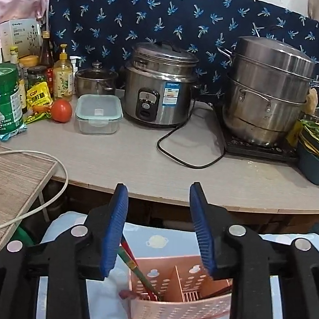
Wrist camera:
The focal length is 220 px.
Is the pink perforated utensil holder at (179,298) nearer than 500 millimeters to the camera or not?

Yep.

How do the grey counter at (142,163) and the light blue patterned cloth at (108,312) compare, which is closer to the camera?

The light blue patterned cloth.

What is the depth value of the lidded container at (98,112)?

658 millimeters.

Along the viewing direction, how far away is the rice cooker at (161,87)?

667 millimeters.

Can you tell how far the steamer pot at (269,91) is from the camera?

561 millimeters.

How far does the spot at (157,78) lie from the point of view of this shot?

653 millimeters.

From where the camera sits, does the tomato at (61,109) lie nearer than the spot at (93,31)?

Yep.

